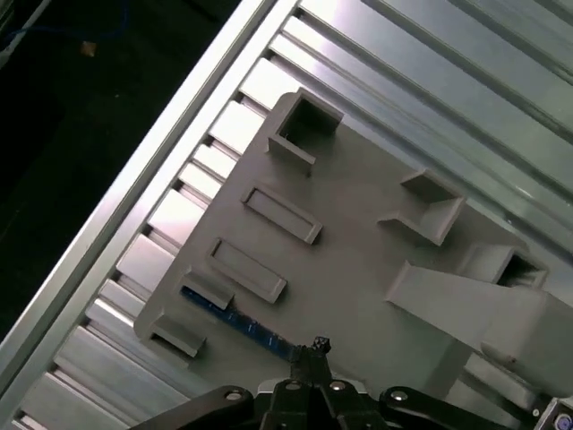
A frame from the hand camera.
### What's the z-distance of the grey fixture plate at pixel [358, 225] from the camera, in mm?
Maybe 254 mm.

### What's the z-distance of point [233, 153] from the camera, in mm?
Maybe 264 mm.

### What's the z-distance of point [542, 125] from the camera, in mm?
Maybe 269 mm.

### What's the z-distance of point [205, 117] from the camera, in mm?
Maybe 261 mm.

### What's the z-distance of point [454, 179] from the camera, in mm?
Maybe 267 mm.

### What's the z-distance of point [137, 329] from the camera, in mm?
Maybe 250 mm.

